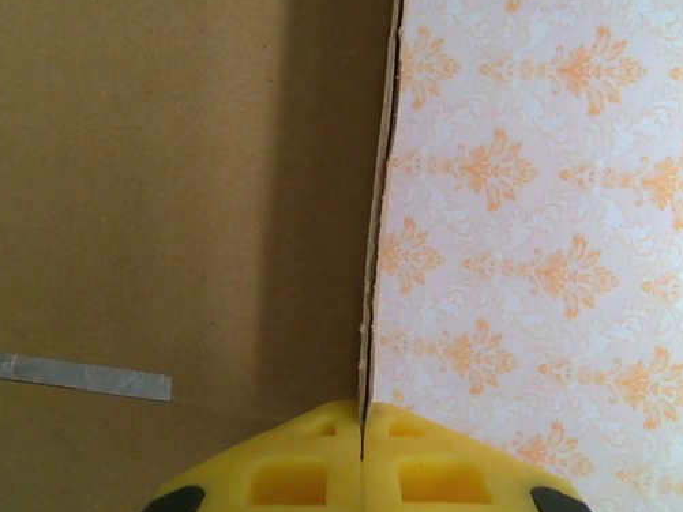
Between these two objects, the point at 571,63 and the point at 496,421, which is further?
the point at 496,421

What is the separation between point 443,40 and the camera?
379mm

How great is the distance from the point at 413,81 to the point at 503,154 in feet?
0.285

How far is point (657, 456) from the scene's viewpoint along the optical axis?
1.232 ft

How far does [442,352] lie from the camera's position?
41.9 centimetres

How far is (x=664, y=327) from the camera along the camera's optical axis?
1.182ft

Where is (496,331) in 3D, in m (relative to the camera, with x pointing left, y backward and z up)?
(-0.118, -0.402, -0.057)

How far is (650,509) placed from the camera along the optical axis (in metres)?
0.383

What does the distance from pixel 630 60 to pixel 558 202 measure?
0.105m

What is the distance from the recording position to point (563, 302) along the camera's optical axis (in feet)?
1.252

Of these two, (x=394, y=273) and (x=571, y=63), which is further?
(x=394, y=273)

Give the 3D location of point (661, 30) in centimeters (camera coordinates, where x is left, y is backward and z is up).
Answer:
(-21.0, -33.0, 14.8)

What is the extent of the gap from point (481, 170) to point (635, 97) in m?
0.113

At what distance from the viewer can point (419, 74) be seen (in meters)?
0.390

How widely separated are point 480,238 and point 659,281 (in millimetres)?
125

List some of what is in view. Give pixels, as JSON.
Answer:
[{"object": "box", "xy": [157, 151]}]

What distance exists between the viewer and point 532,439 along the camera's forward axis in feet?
1.331

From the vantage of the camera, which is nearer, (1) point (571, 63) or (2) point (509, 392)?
(1) point (571, 63)
